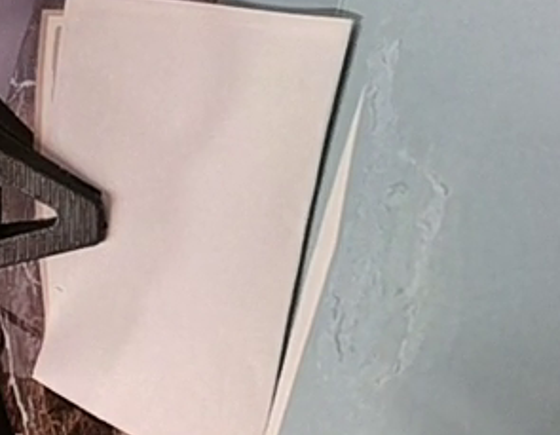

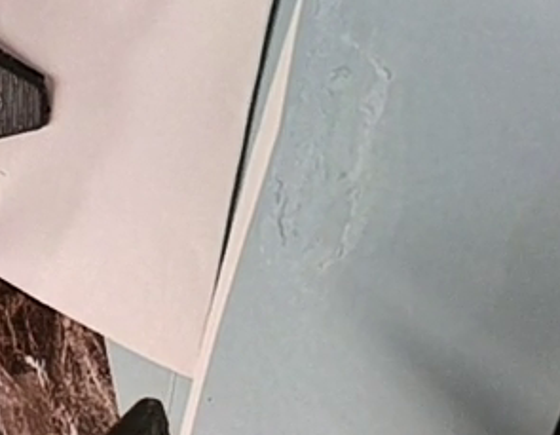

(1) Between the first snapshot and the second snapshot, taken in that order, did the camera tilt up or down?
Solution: down
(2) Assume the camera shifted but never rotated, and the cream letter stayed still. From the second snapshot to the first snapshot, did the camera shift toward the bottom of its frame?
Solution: no
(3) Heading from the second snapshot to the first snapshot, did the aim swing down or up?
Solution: up
